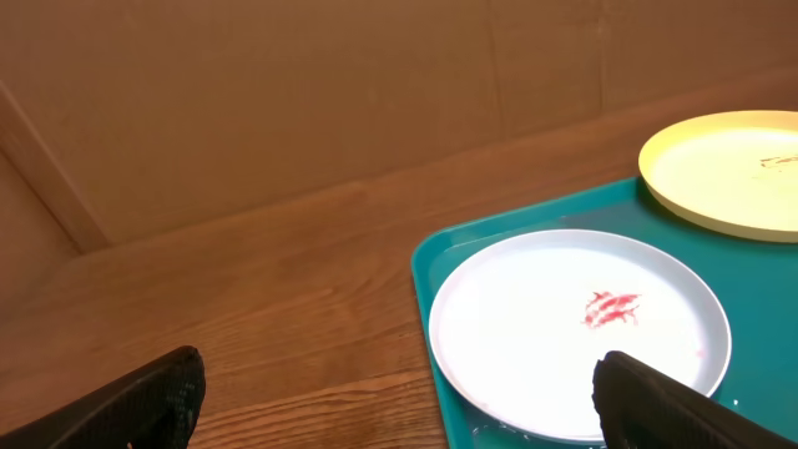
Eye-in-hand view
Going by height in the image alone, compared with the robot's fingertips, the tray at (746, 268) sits higher.
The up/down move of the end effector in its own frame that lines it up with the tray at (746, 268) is 8.4 cm down.
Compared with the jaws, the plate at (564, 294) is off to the right.
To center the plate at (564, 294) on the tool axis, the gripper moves 12.6 cm right and 11.2 cm down.
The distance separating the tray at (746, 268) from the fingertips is 31.9 cm.
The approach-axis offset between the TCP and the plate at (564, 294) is 18.5 cm.
